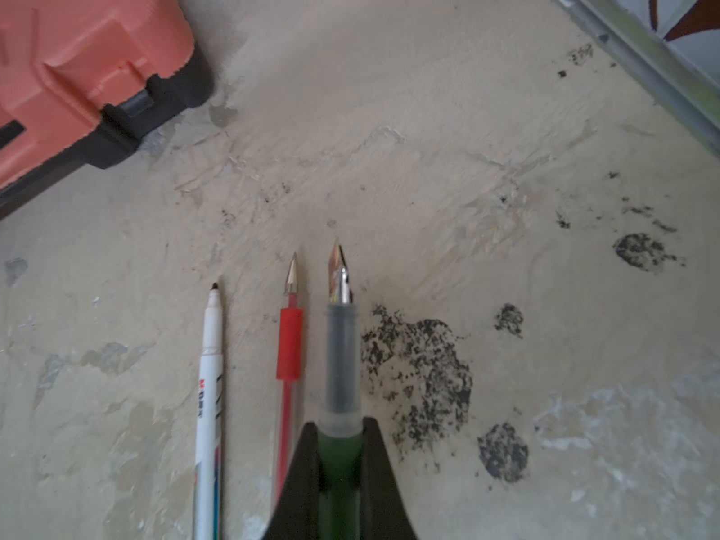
### quick check: the point at (x=431, y=44) or the uncapped red gel pen at (x=289, y=345) closer to cam? Tell me briefly.
That would be the uncapped red gel pen at (x=289, y=345).

### quick check: the point at (x=239, y=24) or the point at (x=87, y=465) closer to cam? Tell me briefly.
That would be the point at (x=87, y=465).

### quick check: the point at (x=272, y=474) or the point at (x=500, y=98) closer to cam? Tell me briefly.
That would be the point at (x=272, y=474).

### Checking: how far is the point at (x=579, y=211) from my camera right now in inches? Tell me briefly.
It's 5.7 inches away.

### How distant is the point at (x=500, y=98) from the uncapped red gel pen at (x=289, y=345) in inches? Tell me briefly.
Close to 6.0 inches.

